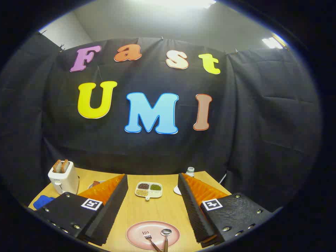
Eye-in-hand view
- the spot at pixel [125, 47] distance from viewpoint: 641 millimeters
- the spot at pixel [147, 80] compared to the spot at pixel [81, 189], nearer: The spot at pixel [81, 189]
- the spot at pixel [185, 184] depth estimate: 112 millimeters
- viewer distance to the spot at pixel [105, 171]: 716 millimeters
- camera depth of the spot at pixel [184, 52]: 755 millimeters
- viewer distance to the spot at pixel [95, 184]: 466 millimeters
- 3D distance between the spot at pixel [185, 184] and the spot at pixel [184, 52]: 1005 millimeters
